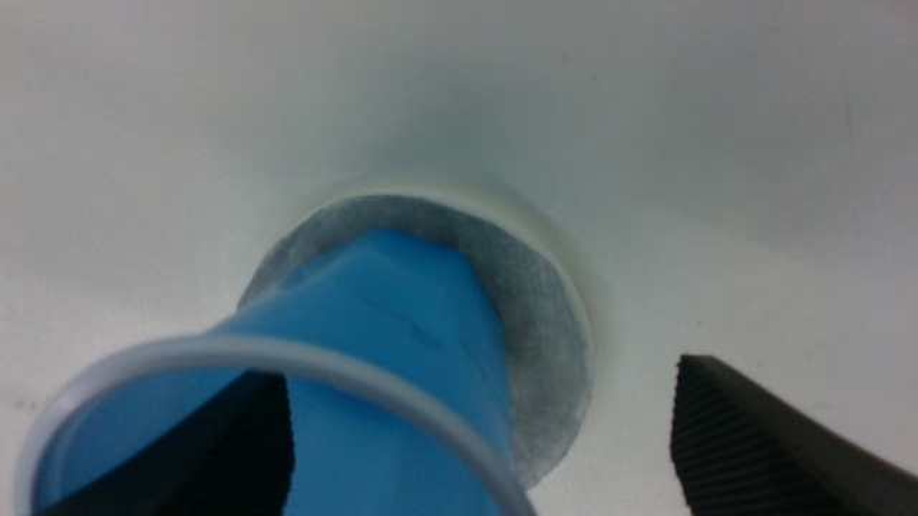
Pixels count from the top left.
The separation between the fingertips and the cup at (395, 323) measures 0.034 metres.
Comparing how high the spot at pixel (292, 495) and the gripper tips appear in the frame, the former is lower.
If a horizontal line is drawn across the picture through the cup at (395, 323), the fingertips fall below it.
